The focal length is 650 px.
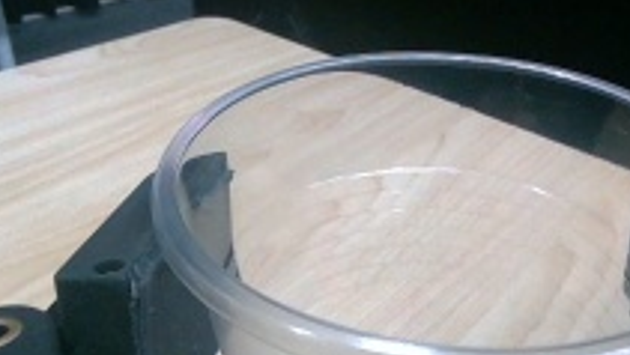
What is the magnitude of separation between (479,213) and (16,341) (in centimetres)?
9.1

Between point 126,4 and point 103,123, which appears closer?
point 103,123

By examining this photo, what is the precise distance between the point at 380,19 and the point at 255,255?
1126mm

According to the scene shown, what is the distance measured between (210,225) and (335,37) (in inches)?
49.79

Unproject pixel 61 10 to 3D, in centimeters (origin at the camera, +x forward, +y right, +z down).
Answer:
(221.4, -82.8, -55.1)

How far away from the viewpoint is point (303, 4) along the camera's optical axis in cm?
137.6

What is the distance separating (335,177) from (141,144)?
25.3 cm

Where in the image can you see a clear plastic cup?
(458, 317)

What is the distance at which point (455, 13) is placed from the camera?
40.58 inches

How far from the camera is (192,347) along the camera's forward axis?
0.278 ft

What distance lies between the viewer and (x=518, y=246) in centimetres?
12.7

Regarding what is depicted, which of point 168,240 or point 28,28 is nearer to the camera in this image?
point 168,240

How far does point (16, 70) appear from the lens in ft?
1.428

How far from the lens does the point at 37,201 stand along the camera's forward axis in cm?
31.2

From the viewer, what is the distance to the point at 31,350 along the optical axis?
67mm

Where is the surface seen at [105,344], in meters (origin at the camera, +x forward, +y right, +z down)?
(0.073, -0.023, 0.018)

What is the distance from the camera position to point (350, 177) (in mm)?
129

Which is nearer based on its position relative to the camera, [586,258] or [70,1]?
[586,258]
